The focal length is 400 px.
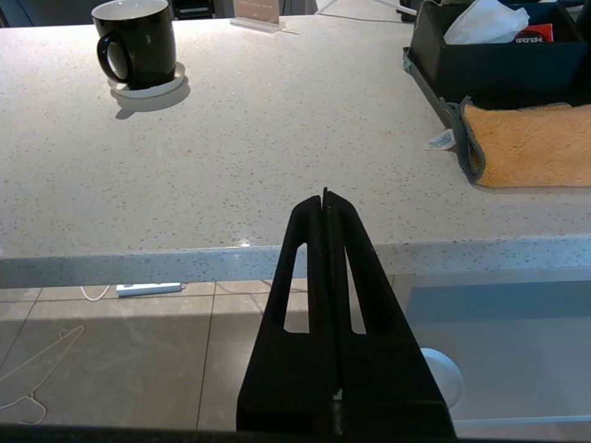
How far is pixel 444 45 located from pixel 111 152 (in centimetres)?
37.9

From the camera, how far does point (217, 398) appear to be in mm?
1062

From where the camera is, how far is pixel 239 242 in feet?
1.016

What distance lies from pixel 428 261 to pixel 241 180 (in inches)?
7.12

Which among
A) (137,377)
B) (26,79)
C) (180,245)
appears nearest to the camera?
(180,245)

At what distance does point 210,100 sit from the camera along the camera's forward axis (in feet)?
1.613

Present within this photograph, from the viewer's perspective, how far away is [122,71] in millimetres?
476

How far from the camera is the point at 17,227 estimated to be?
0.327 metres

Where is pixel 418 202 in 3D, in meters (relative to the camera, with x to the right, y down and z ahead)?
(0.106, -0.017, 0.343)

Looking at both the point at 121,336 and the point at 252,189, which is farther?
the point at 121,336

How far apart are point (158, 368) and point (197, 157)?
36.30 inches

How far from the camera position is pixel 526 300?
2.334 ft

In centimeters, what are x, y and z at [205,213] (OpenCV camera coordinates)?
(-7.8, -0.7, 33.7)

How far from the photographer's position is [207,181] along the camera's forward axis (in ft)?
1.213

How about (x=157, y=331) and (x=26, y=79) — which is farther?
(x=157, y=331)

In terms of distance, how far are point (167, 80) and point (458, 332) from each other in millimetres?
599

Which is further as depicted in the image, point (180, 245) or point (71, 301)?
point (71, 301)

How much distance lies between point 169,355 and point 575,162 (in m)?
1.110

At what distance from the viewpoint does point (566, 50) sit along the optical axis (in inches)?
17.47

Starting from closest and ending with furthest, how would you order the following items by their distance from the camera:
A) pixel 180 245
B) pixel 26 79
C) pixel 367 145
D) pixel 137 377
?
1. pixel 180 245
2. pixel 367 145
3. pixel 26 79
4. pixel 137 377

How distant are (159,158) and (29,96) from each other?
0.871 ft

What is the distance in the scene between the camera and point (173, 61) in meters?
0.503

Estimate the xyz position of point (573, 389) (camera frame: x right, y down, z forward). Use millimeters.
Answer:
(425, 258, 600)
